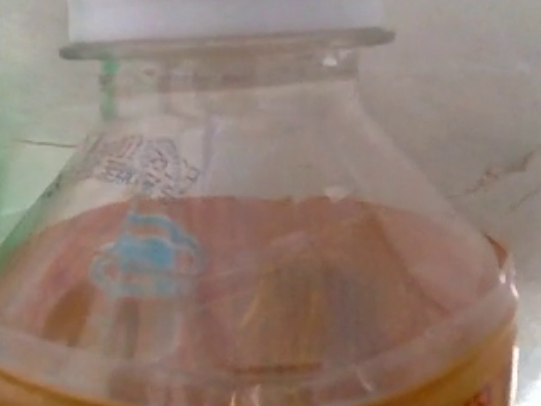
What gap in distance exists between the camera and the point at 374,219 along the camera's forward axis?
71mm

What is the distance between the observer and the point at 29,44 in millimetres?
134

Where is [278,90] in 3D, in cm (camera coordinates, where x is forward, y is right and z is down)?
(7.5, 0.1, -1.3)

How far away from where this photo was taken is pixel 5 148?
0.142 m

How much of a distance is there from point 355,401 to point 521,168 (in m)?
0.069

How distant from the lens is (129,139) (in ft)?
0.242

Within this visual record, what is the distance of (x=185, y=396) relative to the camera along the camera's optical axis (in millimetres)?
56

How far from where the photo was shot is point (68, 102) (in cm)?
13.5

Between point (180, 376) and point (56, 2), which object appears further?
point (56, 2)

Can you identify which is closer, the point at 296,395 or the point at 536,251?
the point at 296,395

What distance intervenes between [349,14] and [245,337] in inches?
1.47

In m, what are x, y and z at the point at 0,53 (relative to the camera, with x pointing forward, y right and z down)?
(0.136, -0.057, -0.031)

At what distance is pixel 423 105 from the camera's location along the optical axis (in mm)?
115

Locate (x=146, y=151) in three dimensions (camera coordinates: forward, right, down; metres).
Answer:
(0.072, -0.014, -0.006)

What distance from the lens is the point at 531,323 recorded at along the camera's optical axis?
4.71 inches

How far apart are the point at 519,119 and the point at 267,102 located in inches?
2.18

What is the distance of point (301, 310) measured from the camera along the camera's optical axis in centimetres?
6.2

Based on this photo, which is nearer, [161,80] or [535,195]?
[161,80]

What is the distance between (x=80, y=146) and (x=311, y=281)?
3.42 inches

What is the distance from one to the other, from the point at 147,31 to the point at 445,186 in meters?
0.067
